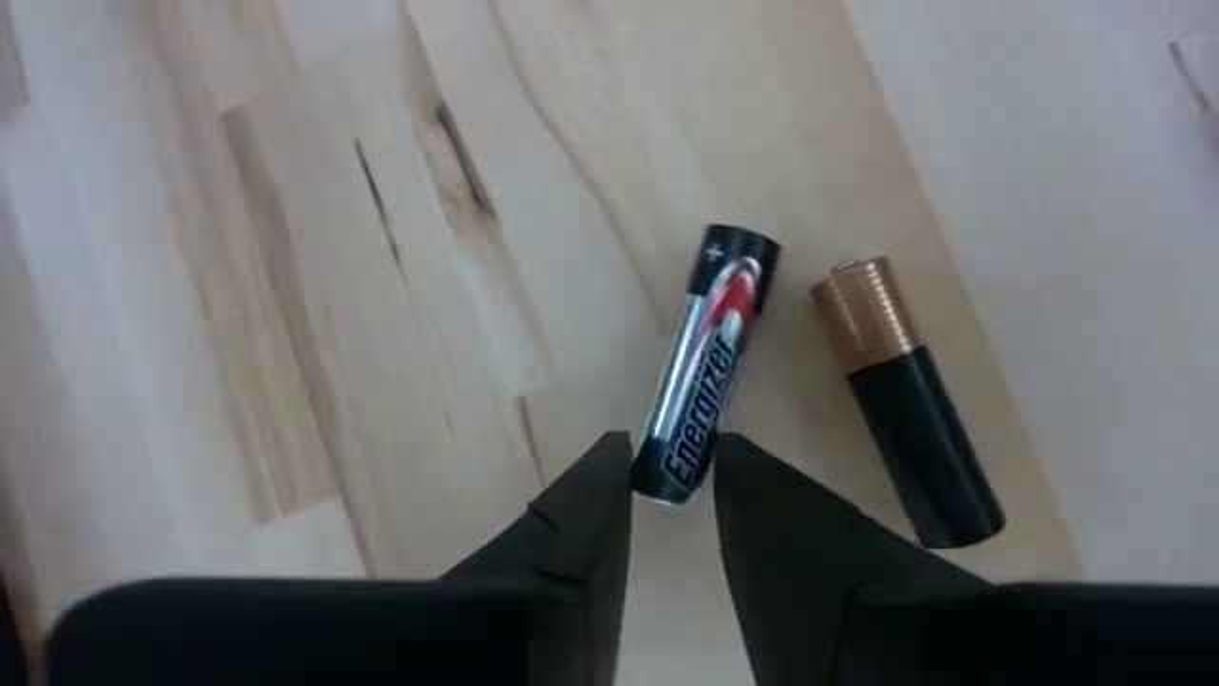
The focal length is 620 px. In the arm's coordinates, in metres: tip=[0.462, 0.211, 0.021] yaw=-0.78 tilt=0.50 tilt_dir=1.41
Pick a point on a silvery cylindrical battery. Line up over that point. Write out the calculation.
Silvery cylindrical battery: pixel (738, 254)
Spot straight below the gripper: (672, 456)
Error right in the picture ≈ 0.012 m
Error up in the picture ≈ 0.035 m
Picture right, in the arm's axes = (cos(yaw), sin(yaw)) = (cos(-0.78), sin(-0.78)) = (0.711, -0.703)
Picture up, in the arm's axes = (-sin(yaw), cos(yaw)) = (0.703, 0.711)
Move = error right × picture right + error up × picture up = 0.012 × (0.711, -0.703) + 0.035 × (0.703, 0.711) = (0.033, 0.016) m
Goal = tip + move = (0.462, 0.211) + (0.033, 0.016) = (0.495, 0.227) m
Length of the move = √(0.033² + 0.016²) = 0.037 m
Lined up before the move (within 0.02 m)? 0.037 ≥ 0.02, so no
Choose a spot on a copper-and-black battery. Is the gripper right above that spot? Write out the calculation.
Copper-and-black battery: pixel (879, 343)
Spot straight below the gripper: (672, 456)
Error right in the picture ≈ 0.035 m
Error up in the picture ≈ 0.019 m
Picture right, in the arm's axes = (cos(yaw), sin(yaw)) = (cos(-0.78), sin(-0.78)) = (0.711, -0.703)
Picture up, in the arm's axes = (-sin(yaw), cos(yaw)) = (0.703, 0.711)
Move = error right × picture right + error up × picture up = 0.035 × (0.711, -0.703) + 0.019 × (0.703, 0.711) = (0.038, -0.011) m
Goal = tip + move = (0.462, 0.211) + (0.038, -0.011) = (0.500, 0.200) m
Length of the move = √(0.038² + (-0.011)²) = 0.040 m
Lined up (within 0.02 m)? 0.040 ≥ 0.02, so no
